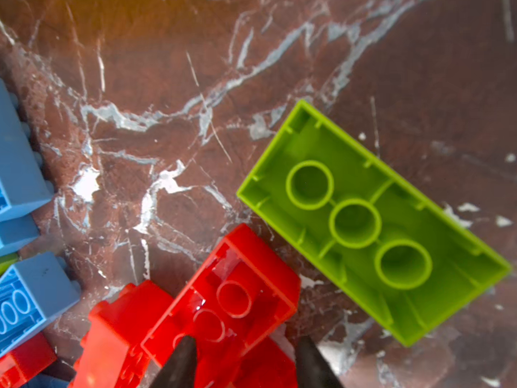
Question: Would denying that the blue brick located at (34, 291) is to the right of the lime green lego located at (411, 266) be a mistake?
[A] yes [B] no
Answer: B

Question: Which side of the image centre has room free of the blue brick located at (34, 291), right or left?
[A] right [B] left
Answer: A

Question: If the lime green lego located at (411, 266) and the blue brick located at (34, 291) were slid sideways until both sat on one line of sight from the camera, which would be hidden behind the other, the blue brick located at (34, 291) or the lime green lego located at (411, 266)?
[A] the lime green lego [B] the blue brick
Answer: B

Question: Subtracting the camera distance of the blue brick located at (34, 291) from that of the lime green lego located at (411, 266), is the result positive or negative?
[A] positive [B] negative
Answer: B

